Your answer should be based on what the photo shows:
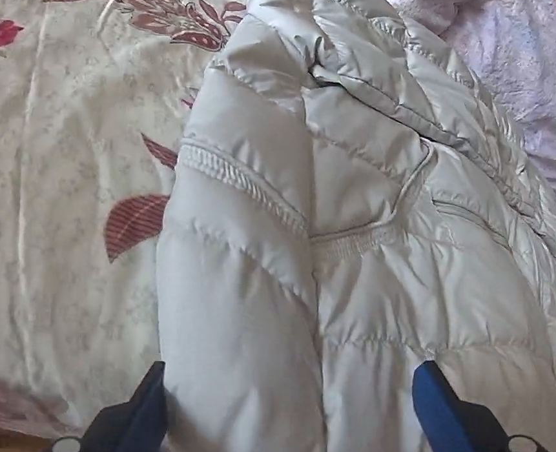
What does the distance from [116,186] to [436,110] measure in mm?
243

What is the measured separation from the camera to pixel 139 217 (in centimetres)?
14.5

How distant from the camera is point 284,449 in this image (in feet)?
0.33

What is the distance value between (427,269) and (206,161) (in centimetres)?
12.8

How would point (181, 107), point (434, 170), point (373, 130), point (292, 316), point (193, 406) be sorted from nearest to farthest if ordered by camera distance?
point (193, 406)
point (292, 316)
point (181, 107)
point (373, 130)
point (434, 170)

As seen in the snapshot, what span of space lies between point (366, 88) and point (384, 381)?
184mm

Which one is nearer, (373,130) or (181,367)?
(181,367)

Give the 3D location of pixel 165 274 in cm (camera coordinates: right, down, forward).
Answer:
(-3.5, 1.5, 12.0)

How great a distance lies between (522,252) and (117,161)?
326 millimetres

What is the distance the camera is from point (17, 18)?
15.4 cm

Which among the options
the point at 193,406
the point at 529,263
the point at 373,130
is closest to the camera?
the point at 193,406

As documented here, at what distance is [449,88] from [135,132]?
0.27 m

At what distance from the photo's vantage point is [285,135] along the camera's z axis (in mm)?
175

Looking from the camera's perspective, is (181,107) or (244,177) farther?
(181,107)

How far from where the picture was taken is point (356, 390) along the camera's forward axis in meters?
0.12

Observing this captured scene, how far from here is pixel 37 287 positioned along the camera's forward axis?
10.8cm

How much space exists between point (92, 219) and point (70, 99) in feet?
0.20

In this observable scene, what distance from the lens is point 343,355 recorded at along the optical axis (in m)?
0.13

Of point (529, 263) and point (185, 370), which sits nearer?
point (185, 370)

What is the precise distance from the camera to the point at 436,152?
268 mm

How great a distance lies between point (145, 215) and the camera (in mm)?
148

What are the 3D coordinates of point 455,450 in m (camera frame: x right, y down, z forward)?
(0.041, 0.052, 0.075)

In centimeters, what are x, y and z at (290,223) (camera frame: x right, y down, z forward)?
(0.5, -0.1, 14.8)
